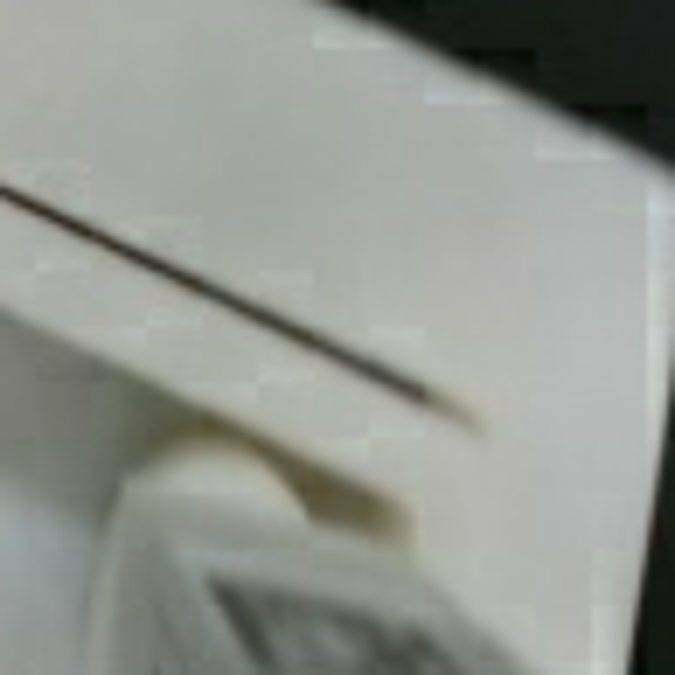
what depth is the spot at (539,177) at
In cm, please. Maybe 12.8 cm.
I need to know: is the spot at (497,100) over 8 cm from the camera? yep
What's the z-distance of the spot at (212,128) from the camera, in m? Close to 0.122 m.
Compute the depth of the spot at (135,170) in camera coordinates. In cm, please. About 12.1 cm.
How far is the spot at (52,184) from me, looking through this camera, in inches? Depth: 4.7 in.
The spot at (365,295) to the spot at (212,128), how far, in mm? Just about 20 mm.
